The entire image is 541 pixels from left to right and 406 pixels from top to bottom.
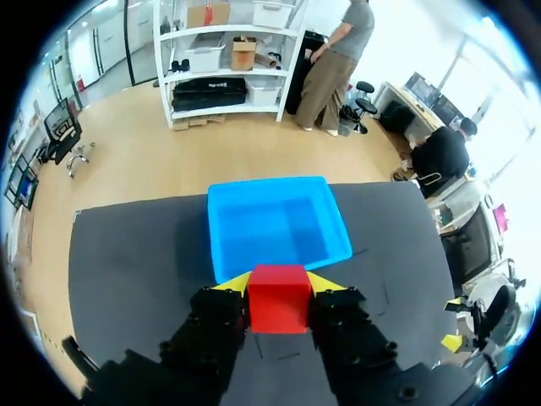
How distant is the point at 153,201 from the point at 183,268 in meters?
0.169

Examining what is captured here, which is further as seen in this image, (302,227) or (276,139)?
(276,139)

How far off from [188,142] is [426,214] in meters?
1.680

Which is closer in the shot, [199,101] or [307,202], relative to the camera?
[307,202]

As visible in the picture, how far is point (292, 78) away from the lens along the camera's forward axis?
125.6 centimetres

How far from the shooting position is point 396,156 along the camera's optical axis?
1.911m

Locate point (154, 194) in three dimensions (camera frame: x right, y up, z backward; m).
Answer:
(-0.904, 0.093, -1.064)

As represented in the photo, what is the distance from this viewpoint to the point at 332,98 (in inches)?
54.59

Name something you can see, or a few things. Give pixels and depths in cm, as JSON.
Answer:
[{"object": "blue box", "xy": [279, 225], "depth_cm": 35.5}, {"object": "red cube", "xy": [279, 298], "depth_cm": 8.7}]

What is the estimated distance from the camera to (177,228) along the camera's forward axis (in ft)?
1.027

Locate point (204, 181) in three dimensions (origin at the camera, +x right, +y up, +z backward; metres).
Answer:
(-0.531, 0.184, -1.199)

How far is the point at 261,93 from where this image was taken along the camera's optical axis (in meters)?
1.374

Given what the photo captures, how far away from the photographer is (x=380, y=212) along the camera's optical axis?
0.432 metres

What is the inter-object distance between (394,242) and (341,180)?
3.739 feet

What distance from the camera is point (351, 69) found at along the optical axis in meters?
1.088

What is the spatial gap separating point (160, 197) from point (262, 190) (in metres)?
1.095

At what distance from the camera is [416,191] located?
525 mm

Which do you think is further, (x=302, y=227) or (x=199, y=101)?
(x=199, y=101)
